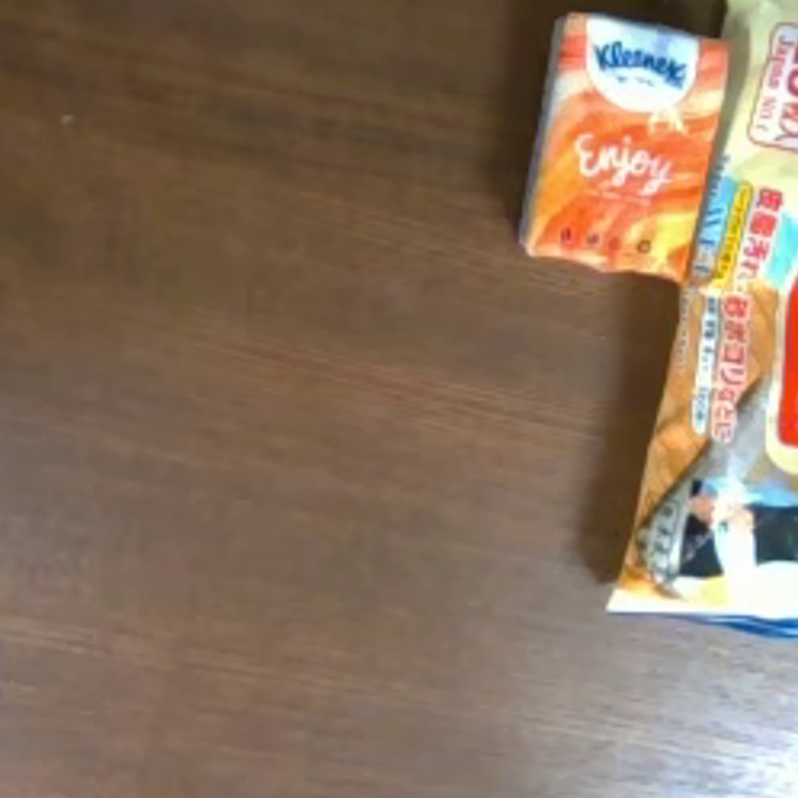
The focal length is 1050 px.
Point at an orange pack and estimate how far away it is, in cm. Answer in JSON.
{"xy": [636, 78], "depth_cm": 30.8}
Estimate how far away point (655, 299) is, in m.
0.349
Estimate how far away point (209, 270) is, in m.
0.331
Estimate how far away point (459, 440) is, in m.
0.345
